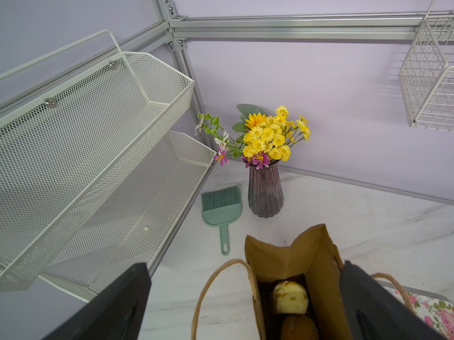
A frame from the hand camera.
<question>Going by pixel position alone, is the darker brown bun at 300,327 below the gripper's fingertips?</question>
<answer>Yes.</answer>
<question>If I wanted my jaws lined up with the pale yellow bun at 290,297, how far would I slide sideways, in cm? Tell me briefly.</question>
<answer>Roughly 7.2 centimetres to the right.</answer>
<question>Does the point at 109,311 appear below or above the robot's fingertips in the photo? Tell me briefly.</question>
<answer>The point at 109,311 appears below the robot's fingertips in the photo.</answer>
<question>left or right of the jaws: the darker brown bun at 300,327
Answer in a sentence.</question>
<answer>It's right for the darker brown bun at 300,327.</answer>
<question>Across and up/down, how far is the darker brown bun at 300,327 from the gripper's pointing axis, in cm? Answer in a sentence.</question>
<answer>Go 8.6 centimetres to the right and 30.3 centimetres down.</answer>
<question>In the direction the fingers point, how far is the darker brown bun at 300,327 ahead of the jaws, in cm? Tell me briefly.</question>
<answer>The darker brown bun at 300,327: 11.9 centimetres.</answer>
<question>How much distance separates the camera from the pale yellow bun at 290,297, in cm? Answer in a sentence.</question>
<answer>It's about 35.0 centimetres away.</answer>
